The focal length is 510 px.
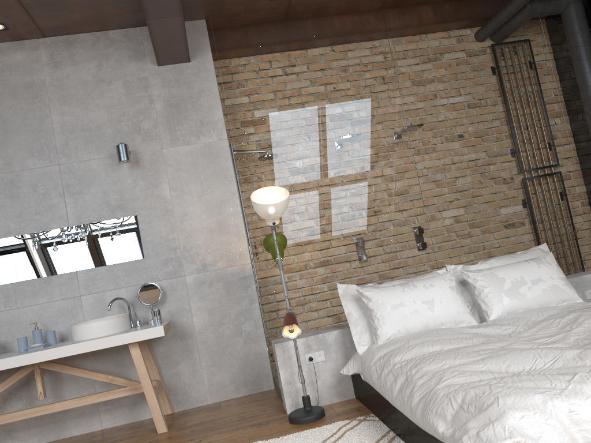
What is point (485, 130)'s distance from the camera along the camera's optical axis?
427 cm

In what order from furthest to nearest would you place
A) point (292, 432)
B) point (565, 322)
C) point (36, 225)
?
point (36, 225) > point (292, 432) > point (565, 322)

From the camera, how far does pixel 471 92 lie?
4286 mm

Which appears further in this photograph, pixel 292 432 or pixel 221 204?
pixel 221 204

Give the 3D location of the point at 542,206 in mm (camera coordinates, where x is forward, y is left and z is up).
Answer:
(4270, -2058, 123)

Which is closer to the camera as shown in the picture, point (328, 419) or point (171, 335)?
point (328, 419)

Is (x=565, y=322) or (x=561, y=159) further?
(x=561, y=159)

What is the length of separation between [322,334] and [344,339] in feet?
0.53

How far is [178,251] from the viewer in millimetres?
4421

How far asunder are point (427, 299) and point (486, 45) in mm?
2341

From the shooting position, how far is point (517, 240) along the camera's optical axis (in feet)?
13.8

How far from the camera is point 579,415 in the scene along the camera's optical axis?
1773mm

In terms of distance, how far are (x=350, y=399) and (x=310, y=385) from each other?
0.30 m

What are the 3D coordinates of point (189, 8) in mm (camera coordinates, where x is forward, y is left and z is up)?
(4443, 919, 1846)

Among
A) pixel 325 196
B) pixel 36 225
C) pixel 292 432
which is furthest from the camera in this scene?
pixel 36 225

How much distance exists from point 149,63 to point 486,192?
10.2 feet

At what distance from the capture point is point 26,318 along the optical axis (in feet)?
13.7

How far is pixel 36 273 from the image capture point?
4.23m

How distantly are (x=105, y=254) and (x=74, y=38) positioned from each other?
6.28ft

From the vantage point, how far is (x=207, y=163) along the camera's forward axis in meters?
4.54

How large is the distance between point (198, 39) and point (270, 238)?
2128 mm

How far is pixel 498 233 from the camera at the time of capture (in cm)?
419

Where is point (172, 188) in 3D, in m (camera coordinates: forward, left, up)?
(4.47, 1.07, 0.28)
